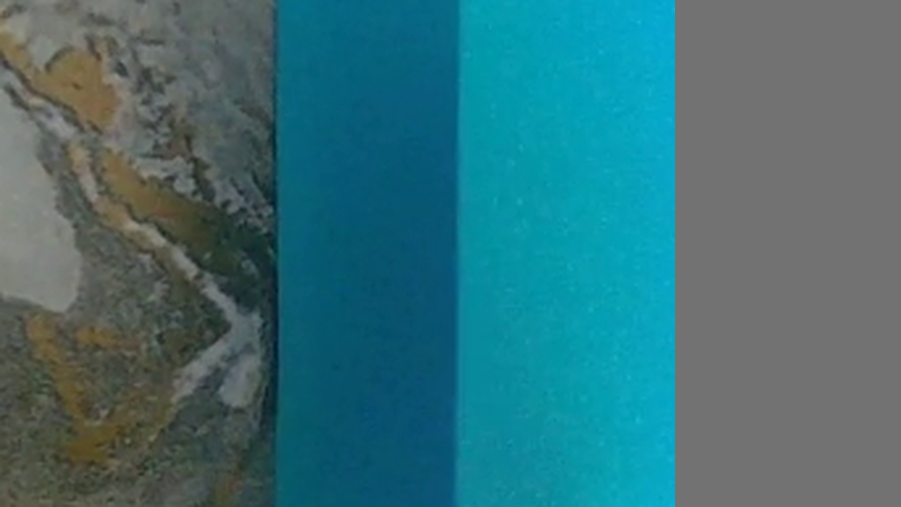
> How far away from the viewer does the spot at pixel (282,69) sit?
83 mm
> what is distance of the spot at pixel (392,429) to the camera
83 mm
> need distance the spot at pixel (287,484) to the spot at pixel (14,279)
29 mm
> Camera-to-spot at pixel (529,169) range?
79 mm
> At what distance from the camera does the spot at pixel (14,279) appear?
73 mm
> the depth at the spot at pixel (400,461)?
82 mm
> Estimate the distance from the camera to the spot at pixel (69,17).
73 mm
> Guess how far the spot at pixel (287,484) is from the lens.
88 mm
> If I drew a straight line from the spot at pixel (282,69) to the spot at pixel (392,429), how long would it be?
29 mm
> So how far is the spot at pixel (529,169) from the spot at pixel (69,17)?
33 mm
